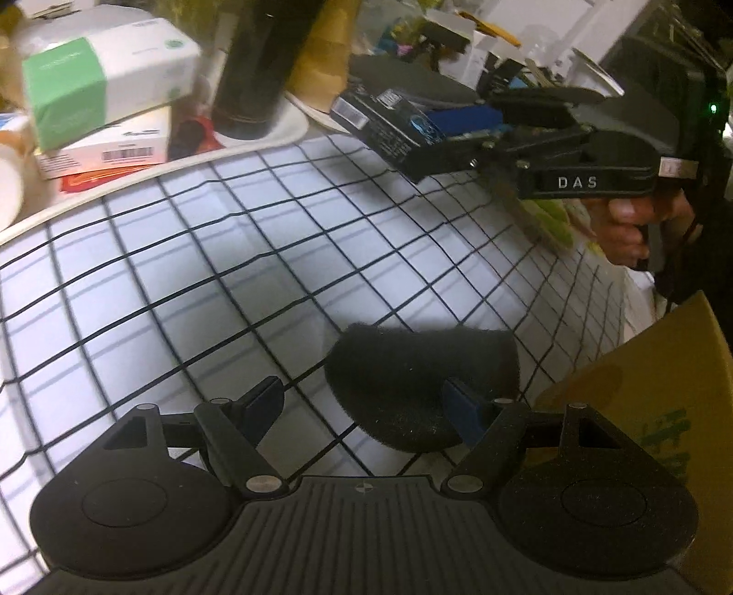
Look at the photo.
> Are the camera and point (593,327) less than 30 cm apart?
no
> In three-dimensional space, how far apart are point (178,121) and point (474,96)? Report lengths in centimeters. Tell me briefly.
Roughly 37.8 cm.
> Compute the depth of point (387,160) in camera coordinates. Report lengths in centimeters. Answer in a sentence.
Its depth is about 19.1 cm.
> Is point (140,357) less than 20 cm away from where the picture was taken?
yes
